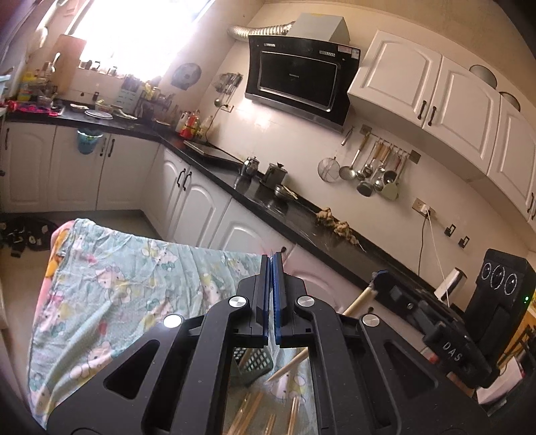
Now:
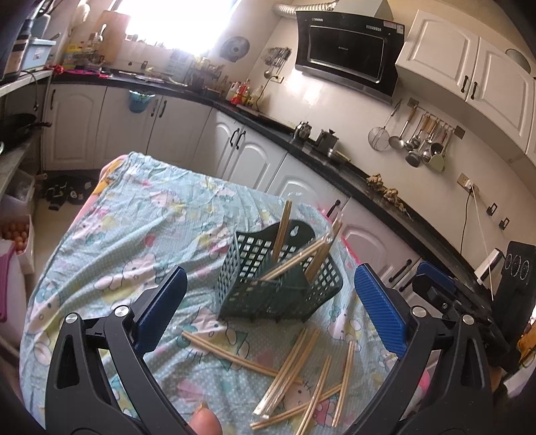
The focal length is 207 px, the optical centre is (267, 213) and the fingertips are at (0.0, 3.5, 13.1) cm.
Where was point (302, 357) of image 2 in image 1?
[247, 418]
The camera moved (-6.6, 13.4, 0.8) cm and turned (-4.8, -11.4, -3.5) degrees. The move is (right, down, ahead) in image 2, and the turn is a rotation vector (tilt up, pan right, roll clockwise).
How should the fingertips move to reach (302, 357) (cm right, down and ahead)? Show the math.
Same point in image 1: (247, 418)
Lens distortion: too large to triangulate
Depth by eye ~ 26.9 cm
Right of the camera ~ 5.5 cm
Down from the camera ~ 23.2 cm
From the fingertips = (right, down, depth) - fingertips = (5.5, 23.2, 26.9) - (0.0, 3.5, 13.1) = (5.5, 19.7, 13.8) cm
Between the fingers? no
